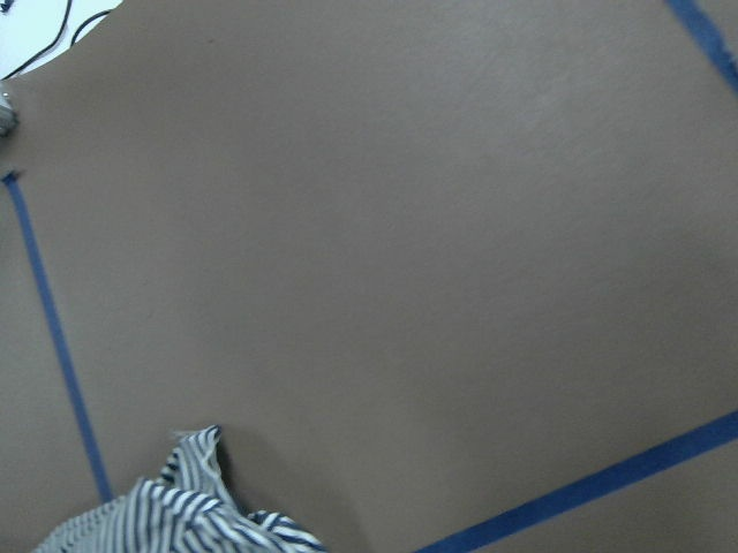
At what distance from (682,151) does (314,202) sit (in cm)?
18.2

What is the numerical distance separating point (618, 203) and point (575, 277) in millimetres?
39

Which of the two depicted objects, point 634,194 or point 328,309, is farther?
point 328,309

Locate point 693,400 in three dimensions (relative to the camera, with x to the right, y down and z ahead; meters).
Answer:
(0.136, 0.053, 0.224)

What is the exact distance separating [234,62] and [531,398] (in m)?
0.261

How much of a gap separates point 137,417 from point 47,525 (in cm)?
9.9

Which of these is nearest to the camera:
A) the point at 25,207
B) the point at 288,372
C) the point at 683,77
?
the point at 683,77

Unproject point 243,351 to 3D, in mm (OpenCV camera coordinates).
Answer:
(-72, 44, 304)

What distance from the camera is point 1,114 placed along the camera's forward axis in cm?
37.4

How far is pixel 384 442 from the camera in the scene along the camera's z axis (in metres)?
0.269

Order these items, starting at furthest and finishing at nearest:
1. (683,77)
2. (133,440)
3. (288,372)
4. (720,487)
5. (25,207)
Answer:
(25,207) → (133,440) → (288,372) → (683,77) → (720,487)

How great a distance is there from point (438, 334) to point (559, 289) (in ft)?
0.201

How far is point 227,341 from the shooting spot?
309 millimetres

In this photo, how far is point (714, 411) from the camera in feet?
0.725

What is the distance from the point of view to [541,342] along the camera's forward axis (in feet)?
0.815

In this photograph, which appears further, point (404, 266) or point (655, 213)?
point (404, 266)

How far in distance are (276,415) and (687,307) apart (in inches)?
8.20

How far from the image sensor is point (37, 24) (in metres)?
0.567

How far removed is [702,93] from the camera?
0.237 m

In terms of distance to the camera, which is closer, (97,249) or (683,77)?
(683,77)

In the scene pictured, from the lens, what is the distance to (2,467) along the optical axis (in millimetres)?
360

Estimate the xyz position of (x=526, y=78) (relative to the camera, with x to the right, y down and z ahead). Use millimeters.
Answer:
(78, -98, 266)

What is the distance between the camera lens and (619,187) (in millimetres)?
244
